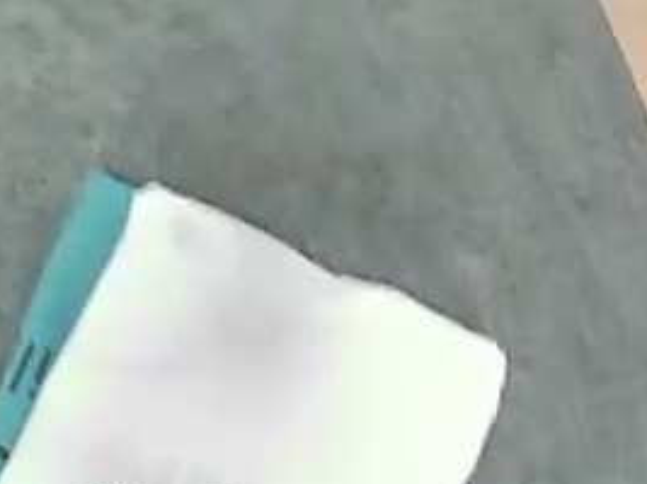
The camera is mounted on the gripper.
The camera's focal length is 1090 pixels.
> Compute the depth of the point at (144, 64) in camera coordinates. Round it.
17 inches or so.
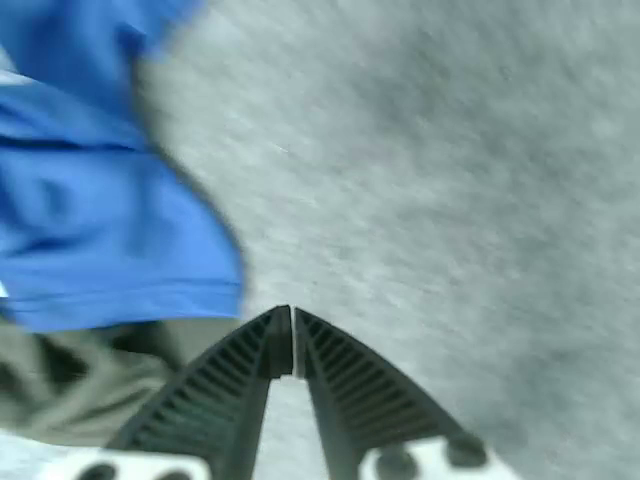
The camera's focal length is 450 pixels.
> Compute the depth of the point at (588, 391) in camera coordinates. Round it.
10 inches or so.
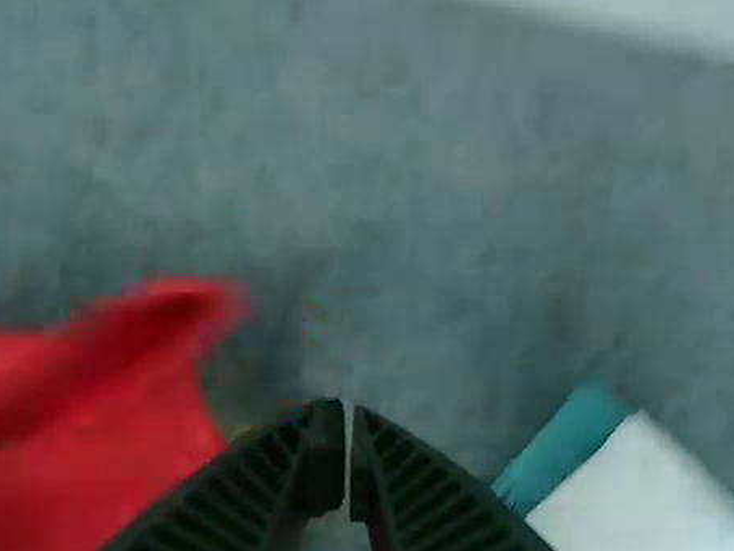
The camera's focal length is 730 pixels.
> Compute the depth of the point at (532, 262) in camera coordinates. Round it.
15 inches or so.
